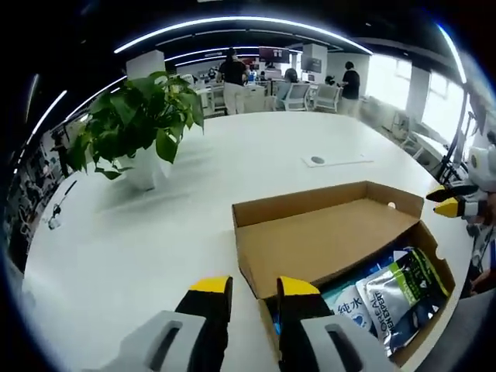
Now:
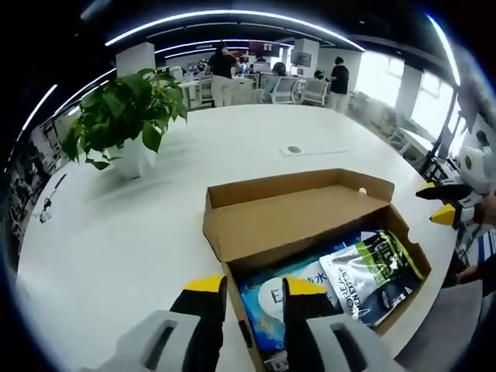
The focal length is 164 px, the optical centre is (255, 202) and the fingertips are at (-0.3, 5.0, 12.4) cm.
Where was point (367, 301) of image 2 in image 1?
[399, 323]
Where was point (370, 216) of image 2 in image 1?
[402, 234]
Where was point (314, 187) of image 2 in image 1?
[342, 201]
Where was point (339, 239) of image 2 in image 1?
[373, 261]
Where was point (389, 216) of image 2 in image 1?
[419, 233]
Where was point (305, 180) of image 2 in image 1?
[334, 194]
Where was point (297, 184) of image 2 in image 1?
[326, 200]
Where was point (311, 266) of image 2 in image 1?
[346, 290]
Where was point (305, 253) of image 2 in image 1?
[342, 277]
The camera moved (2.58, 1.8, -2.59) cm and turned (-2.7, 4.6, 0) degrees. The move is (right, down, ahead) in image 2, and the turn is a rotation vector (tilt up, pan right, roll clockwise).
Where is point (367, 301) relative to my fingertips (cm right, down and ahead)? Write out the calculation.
Same point in image 1: (399, 323)
Lens distortion: too large to triangulate
Depth by eye ~ 13.7 cm
Right of the camera ~ 13.8 cm
Down from the camera ~ 12.2 cm
From the fingertips = (right, down, depth) - fingertips = (13.8, 12.2, 13.7) - (-0.3, 5.0, 12.4) = (14.1, 7.2, 1.3) cm
Between the fingers? no
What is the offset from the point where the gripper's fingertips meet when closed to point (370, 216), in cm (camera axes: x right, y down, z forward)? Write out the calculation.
Same point in image 1: (402, 234)
Lens distortion: too large to triangulate
Depth by eye ~ 21.2 cm
Right of the camera ~ 18.3 cm
Down from the camera ~ 2.3 cm
From the fingertips = (right, down, depth) - fingertips = (18.3, 2.3, 21.2) - (-0.3, 5.0, 12.4) = (18.6, -2.7, 8.8) cm
Between the fingers? no
